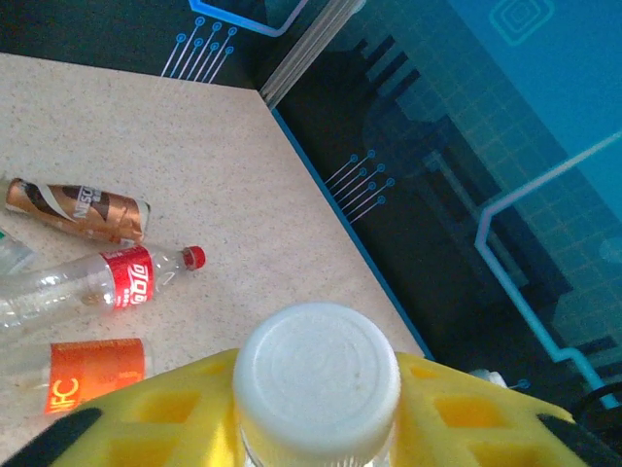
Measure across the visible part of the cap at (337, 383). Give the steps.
Actual size ≈ 3.2 cm
Edge pixels: (233, 382), (398, 385)
Size in the image = √((398 - 233)² + (385 - 382)²) = 165 px
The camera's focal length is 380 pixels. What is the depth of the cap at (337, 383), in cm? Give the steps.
Distance = focal length · actual size / size in the image = 380 · 3.2 / 165 = 7.4 cm
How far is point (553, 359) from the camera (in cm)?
67.1
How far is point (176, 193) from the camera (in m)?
0.570
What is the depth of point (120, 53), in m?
0.601
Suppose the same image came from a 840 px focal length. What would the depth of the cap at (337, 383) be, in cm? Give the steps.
Distance = focal length · actual size / size in the image = 840 · 3.2 / 165 = 16.3 cm
